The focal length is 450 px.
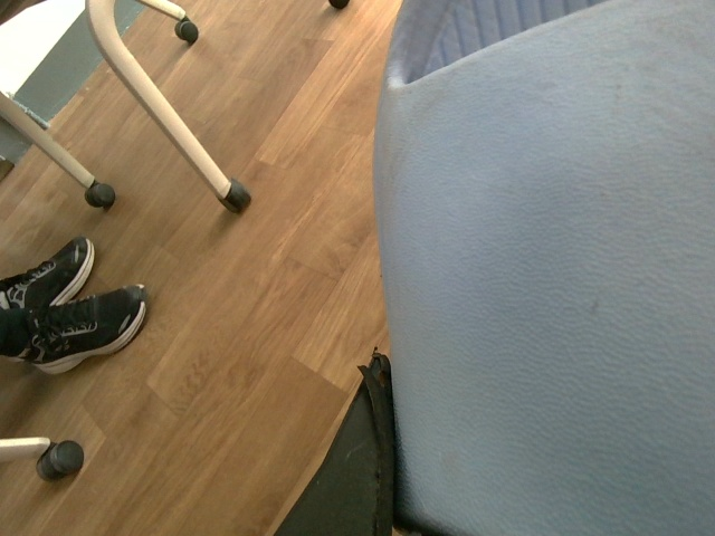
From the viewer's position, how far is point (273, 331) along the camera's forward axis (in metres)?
0.669

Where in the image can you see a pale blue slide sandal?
[547,279]

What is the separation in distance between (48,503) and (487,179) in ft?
3.003

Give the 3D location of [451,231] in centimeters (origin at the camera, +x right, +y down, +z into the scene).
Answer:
(1.4, -0.6, 6.7)

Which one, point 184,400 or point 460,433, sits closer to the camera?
point 460,433

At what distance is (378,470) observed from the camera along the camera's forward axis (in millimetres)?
65

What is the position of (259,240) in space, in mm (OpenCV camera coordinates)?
(-166, -58, 765)

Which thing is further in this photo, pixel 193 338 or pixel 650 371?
pixel 193 338

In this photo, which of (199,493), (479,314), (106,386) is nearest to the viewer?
(479,314)

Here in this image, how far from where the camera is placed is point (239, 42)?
114.8 cm

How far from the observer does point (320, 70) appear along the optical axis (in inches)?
35.71

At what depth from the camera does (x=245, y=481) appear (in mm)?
585

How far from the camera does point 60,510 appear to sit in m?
0.697

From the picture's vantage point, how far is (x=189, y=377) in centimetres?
70.1

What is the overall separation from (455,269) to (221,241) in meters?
0.785

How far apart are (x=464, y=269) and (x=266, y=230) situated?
0.725 m

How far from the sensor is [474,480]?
2.66 inches

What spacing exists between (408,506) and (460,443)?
0.044ft
